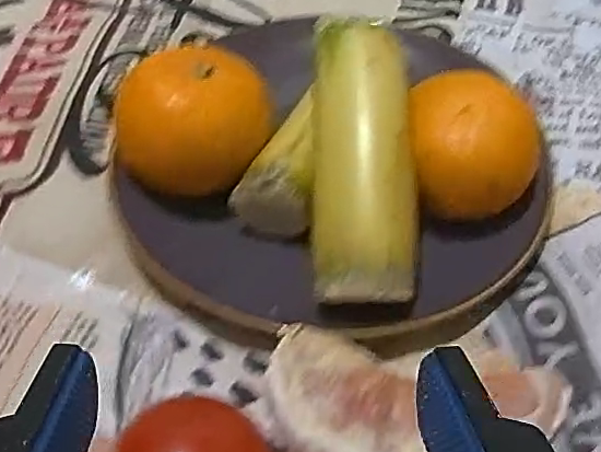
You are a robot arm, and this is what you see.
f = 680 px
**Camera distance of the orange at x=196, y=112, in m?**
Its depth is about 0.261m.

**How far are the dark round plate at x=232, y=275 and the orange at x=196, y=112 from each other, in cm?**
Best guess: 6.4cm.

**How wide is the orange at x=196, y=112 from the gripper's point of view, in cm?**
My estimate is 6.5cm.

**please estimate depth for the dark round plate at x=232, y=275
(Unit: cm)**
Close to 26.0cm.

